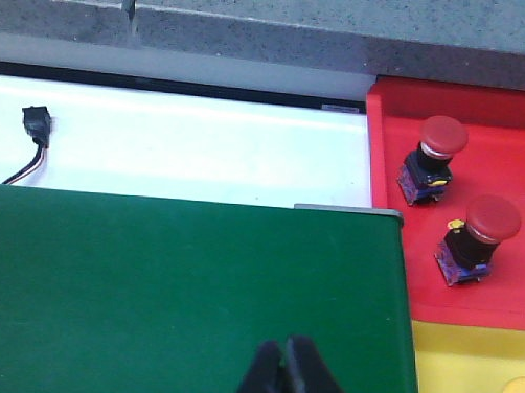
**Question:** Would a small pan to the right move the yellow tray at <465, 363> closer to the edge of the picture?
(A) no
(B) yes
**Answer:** (A)

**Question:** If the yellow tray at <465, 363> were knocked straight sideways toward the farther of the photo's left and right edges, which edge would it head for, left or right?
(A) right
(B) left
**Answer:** (B)

